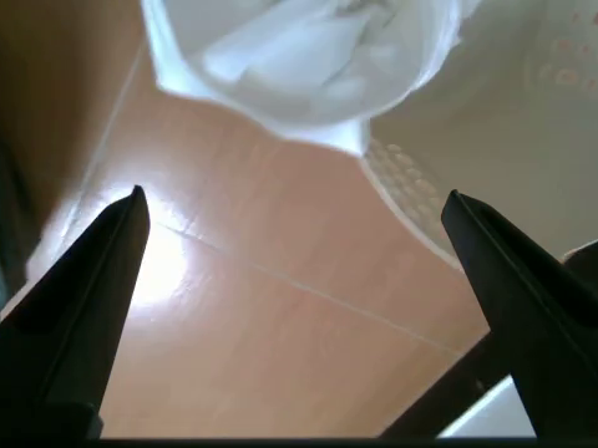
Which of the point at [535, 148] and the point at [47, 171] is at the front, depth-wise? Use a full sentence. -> The point at [535, 148] and the point at [47, 171] differ in depth, and the closer of them is the point at [535, 148].
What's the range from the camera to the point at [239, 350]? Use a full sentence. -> The point at [239, 350] is at a depth of 78.5 cm.
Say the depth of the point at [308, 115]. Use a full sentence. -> In camera coordinates, the point at [308, 115] has a depth of 24.4 cm.
